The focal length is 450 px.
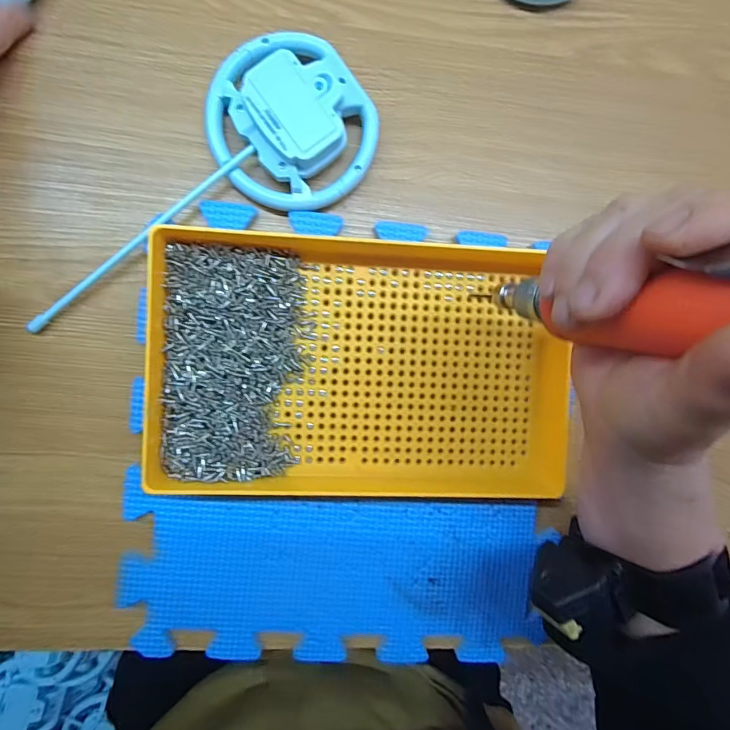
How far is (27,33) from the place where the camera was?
0.879 ft

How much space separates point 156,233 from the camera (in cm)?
24.2

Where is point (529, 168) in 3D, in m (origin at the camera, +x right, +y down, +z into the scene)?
(0.111, -0.133, 0.302)

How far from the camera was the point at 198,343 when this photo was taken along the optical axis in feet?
0.853

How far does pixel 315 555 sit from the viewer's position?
29.3cm

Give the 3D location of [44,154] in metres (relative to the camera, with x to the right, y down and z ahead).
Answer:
(-0.197, -0.129, 0.274)

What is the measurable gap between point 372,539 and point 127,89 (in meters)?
0.326

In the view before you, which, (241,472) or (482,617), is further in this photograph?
(482,617)

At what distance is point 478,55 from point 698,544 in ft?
1.034

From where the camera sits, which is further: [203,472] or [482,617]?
[482,617]

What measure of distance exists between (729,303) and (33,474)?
34.3cm

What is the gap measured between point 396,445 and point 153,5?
12.40 inches

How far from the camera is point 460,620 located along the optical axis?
0.305 metres

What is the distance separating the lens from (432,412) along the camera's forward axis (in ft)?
0.938

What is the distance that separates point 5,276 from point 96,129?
0.349ft

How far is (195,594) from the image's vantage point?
28.7cm

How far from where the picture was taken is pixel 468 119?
30.4 centimetres

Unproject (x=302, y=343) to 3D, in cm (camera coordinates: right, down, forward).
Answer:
(-3.8, -1.4, 27.4)

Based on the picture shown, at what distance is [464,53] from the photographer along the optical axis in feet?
0.980

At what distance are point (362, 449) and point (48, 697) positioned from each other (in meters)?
0.631
